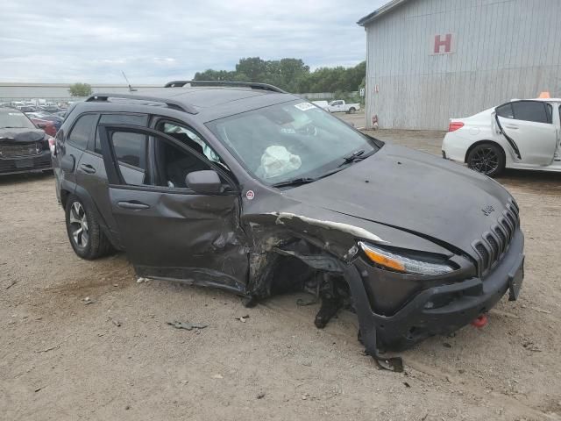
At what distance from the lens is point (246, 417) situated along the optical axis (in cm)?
249

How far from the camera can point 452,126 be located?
8547 mm

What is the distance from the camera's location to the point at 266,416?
2488 mm

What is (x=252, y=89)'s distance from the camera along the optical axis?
15.2 ft

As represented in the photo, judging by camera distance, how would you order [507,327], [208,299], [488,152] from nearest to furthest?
[507,327] → [208,299] → [488,152]

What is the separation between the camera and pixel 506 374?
2.71 meters

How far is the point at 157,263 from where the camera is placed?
3.84 m

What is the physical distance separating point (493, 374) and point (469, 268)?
28.8 inches

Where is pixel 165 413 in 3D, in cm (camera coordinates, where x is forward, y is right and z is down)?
(255, -65, 115)

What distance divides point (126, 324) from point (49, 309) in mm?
870

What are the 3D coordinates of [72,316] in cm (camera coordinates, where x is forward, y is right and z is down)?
(378, -175, 89)

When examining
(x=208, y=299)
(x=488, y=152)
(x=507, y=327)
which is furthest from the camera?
(x=488, y=152)

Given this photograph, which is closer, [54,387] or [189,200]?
[54,387]

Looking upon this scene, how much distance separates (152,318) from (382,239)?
82.0 inches

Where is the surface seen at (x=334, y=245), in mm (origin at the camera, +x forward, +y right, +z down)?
(2719, 326, 209)

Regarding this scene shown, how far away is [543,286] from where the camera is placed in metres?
3.77

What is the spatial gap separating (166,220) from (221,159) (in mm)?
709

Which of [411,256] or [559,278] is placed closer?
[411,256]

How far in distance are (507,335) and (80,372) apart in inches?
114

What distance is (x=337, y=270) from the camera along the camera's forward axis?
2.80 meters

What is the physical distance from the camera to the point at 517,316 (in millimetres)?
3326

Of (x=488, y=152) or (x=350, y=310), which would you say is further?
(x=488, y=152)

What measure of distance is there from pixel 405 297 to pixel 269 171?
1.35 m
